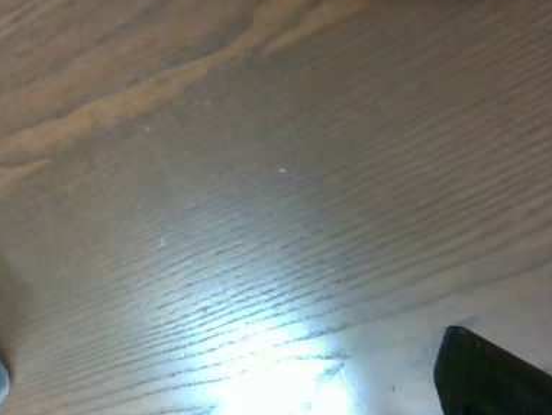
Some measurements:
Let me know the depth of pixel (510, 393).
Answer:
~81 mm
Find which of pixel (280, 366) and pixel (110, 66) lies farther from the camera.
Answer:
pixel (280, 366)
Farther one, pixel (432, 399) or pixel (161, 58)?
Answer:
pixel (432, 399)
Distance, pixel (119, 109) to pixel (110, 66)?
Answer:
~25 mm
